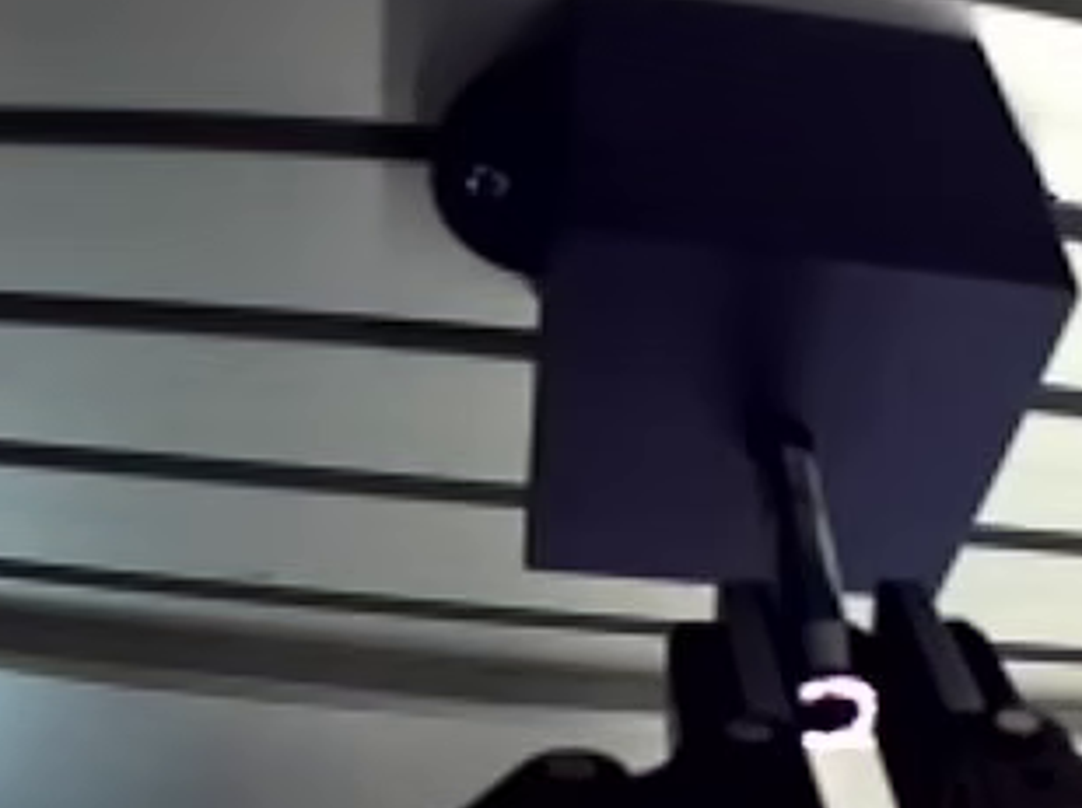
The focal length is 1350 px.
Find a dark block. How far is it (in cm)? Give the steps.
Pixel: (744, 173)
Edge pixels: (536, 282), (1068, 302)
Apparent size = √((1068 − 536)² + (302 − 282)²) = 532 px
True size ≈ 7.5 cm
Distance = focal length × true size / apparent size = 1350 × 7.5 / 532 = 19.0 cm
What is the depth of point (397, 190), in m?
0.256
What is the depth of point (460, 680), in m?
0.379
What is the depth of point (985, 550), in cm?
33.7
